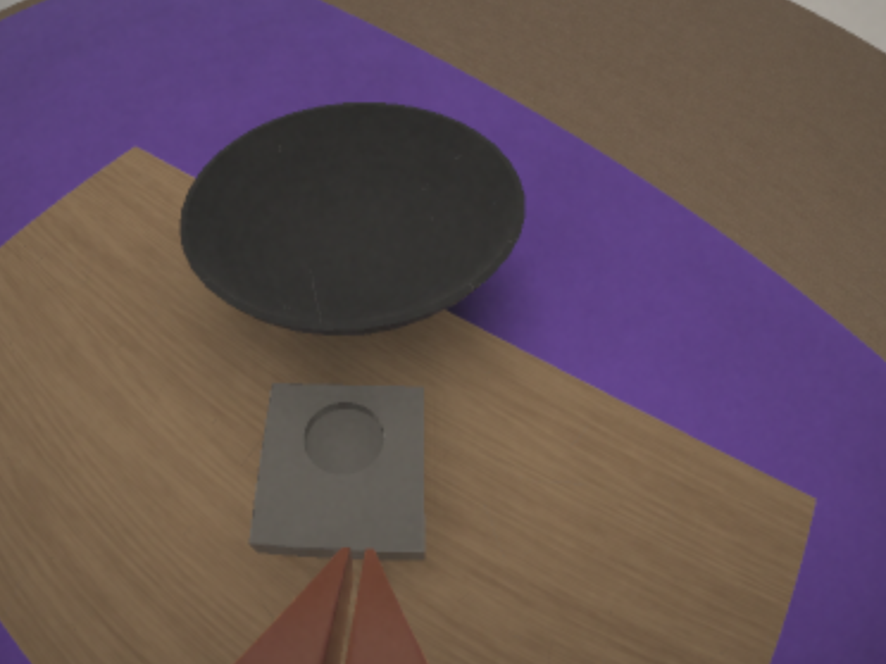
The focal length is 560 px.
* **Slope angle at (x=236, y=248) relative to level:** 42°
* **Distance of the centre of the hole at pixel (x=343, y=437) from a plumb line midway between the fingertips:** 5.1 centimeters
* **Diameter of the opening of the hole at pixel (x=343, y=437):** 2.8 centimeters
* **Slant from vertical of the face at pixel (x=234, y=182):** 35°
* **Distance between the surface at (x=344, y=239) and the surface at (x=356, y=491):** 12.6 centimeters
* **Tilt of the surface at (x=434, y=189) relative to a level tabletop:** 38°
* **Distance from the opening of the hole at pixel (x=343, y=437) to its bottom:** 0.5 centimeters
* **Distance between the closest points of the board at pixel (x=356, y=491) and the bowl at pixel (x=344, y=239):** 1.8 centimeters
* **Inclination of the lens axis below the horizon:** 53°
